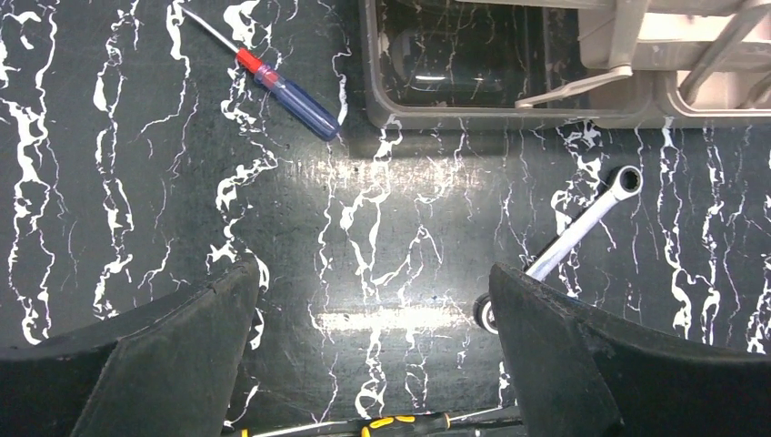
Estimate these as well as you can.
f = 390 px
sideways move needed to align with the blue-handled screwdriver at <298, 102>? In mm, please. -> left: 65
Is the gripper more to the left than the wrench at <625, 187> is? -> yes
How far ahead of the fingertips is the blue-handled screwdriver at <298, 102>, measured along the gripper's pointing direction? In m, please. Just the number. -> 0.209
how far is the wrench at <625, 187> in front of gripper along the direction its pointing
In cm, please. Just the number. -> 21.2
